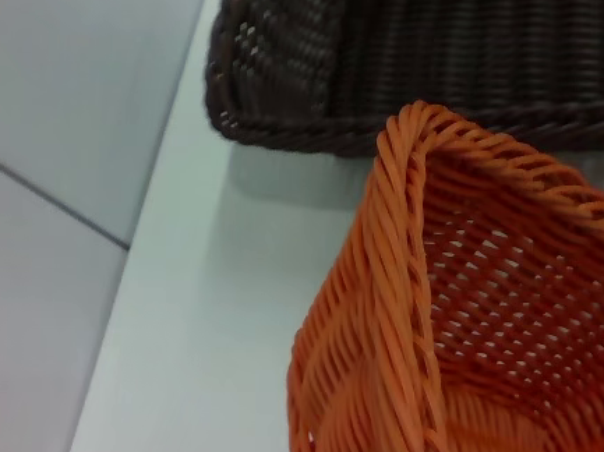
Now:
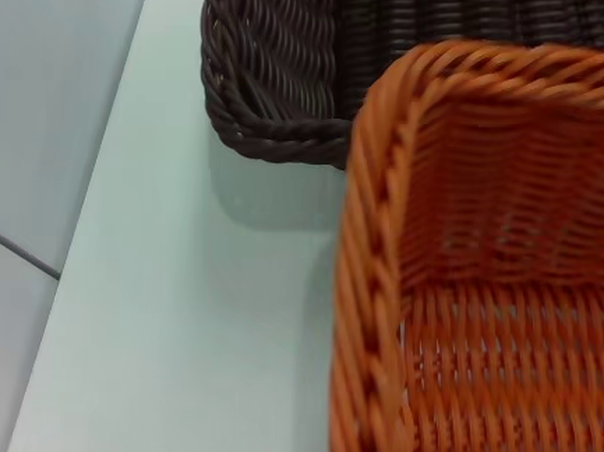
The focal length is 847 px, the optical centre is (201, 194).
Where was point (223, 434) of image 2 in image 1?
[253, 366]
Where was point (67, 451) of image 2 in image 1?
[136, 382]
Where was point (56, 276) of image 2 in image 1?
[126, 248]
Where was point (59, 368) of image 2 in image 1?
[130, 320]
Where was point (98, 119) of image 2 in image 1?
[159, 120]
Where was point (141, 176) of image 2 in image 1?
[193, 166]
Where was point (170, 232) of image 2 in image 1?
[215, 210]
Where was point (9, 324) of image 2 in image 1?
[90, 285]
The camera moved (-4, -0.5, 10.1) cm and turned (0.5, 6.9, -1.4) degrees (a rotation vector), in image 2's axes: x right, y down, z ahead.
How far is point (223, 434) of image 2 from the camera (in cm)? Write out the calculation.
Same point in image 1: (253, 366)
Lens distortion: small
With the camera's turn undone = (253, 366) rotated by (-0.5, -6.9, 1.4) degrees = (147, 374)
Disparity in x = 147 − 223 = -76 px
Pixels from centre = 147 − 201 = -54 px
Depth = (focal length × move right − pixels from centre × move ahead) ÷ disparity = (847 × (-4) − (-54) × 10.1) ÷ (-76) = (-3388 − (-545.4)) ÷ (-76) = -2842.6 ÷ (-76) = 37.4 cm
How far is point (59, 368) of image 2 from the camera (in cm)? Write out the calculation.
Same point in image 1: (130, 320)
Lens distortion: small
With the camera's turn undone = (130, 320) rotated by (-0.5, -6.9, 1.4) degrees = (22, 327)
Disparity in y = 327 − 368 = -41 px
Pixels from centre = 327 − 194 = 133 px
Depth = (focal length × move down − pixels from centre × move ahead) ÷ disparity = (847 × (-0.5) − 133 × 10.1) ÷ (-41) = (-423.5 − 1343.3) ÷ (-41) = -1766.8 ÷ (-41) = 43.1 cm
